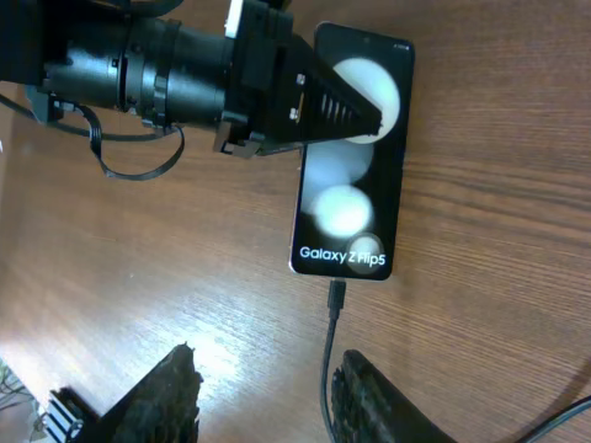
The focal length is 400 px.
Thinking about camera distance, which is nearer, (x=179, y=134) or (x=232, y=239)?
(x=232, y=239)

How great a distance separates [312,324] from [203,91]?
19.2 cm

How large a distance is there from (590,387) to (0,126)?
884 mm

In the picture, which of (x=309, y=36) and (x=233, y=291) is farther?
(x=233, y=291)

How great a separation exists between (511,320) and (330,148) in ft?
0.49

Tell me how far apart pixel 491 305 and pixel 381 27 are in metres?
0.21

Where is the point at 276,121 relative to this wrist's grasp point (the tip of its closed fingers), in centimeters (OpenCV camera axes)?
(-0.5, -9.2, 13.5)

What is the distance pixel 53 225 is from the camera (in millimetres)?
586

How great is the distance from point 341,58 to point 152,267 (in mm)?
302

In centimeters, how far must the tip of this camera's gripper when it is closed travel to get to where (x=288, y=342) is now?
24.0

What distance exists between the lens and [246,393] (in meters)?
0.35

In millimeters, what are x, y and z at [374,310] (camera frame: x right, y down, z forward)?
(55, 63, 286)

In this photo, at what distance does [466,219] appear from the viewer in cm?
25.7

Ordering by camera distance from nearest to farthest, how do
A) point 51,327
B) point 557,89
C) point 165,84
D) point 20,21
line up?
point 20,21
point 165,84
point 557,89
point 51,327

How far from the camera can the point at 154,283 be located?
0.43 metres

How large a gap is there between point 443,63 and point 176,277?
311mm

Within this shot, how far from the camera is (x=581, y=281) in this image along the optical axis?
22.1 centimetres

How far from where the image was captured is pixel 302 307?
321 millimetres

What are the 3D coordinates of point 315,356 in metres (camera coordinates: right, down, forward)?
(0.015, 0.104, 0.310)

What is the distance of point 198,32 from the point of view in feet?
0.71

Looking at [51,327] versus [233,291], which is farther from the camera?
[51,327]

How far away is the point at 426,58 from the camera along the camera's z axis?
0.913ft

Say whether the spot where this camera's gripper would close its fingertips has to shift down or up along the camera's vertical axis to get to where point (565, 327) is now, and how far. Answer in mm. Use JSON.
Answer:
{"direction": "down", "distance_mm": 23}

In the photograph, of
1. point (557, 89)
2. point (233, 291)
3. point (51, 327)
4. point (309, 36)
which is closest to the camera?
point (557, 89)

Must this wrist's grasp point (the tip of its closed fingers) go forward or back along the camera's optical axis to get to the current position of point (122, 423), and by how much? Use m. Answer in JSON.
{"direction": "back", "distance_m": 0.037}

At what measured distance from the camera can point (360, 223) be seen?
0.27 metres

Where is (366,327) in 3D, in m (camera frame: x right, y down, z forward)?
(0.050, 0.076, 0.289)
